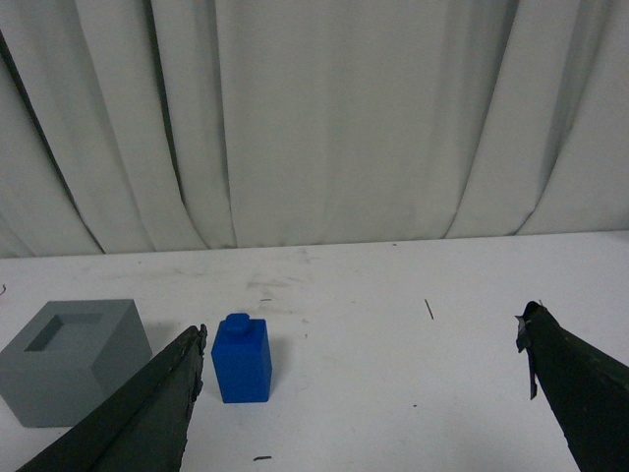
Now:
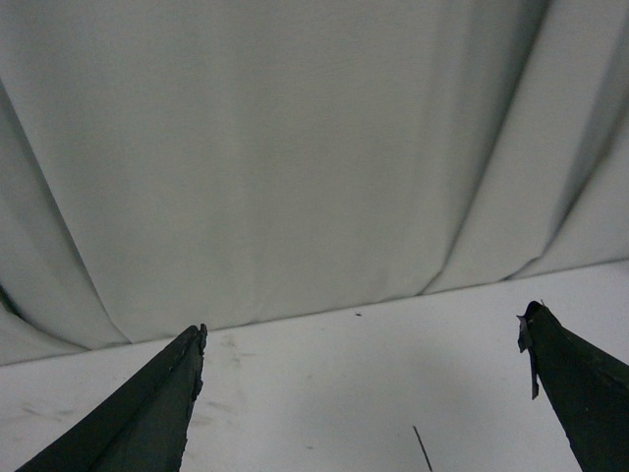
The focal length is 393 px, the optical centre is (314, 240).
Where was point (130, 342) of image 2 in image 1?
[236, 246]
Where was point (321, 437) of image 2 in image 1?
[361, 300]
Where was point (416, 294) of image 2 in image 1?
[438, 237]
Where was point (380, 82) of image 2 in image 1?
[411, 70]
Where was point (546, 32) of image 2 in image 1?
[510, 43]
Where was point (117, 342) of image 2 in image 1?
[229, 245]
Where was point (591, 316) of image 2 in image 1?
[573, 260]
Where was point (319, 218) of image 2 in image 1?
[371, 158]
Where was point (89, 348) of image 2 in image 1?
[211, 246]
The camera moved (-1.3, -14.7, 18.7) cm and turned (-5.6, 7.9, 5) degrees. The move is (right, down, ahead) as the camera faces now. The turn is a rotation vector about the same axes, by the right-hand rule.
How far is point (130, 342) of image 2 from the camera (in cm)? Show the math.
In image 1: (236, 246)
Lens distortion: small
Corrected for the turn = (236, 246) rotated by (5.6, -7.9, -5) degrees = (177, 216)
Shift in y = 216 - 342 = -126 px
Pixels from centre = 216 - 240 = -24 px
Depth = (focal length * move down - pixels from centre * move ahead) / shift = (393 * (-14.7) - (-24) * 18.7) / (-126) = (-5777.1 - (-448.8)) / (-126) = -5328.3 / (-126) = 42.3 cm
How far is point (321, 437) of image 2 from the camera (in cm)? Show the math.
In image 1: (361, 300)
Lens distortion: small
Corrected for the turn = (361, 300) rotated by (5.6, -7.9, -5) degrees = (310, 259)
Shift in y = 259 - 437 = -178 px
Pixels from centre = 259 - 240 = 19 px
Depth = (focal length * move down - pixels from centre * move ahead) / shift = (393 * (-14.7) - 19 * 18.7) / (-178) = (-5777.1 - 355.3) / (-178) = -6132.4 / (-178) = 34.5 cm
